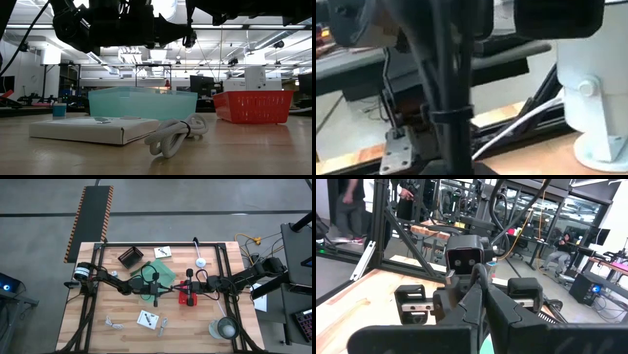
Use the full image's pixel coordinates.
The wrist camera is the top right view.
[request] Roughly how far is the spot at pixel (438, 174) from the thin dark stick at (451, 135) in the actual scene? [cm] No need to be exact. Answer in JSON.
[reply] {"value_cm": 1}
[request] What's the distance to the thin dark stick at (451, 135) from the camera position? [cm] No need to be exact. Answer in JSON.
[reply] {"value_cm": 9}
[request] How far does the camera sit from the spot at pixel (456, 152)? [cm] No need to be exact. Answer in JSON.
[reply] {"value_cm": 9}
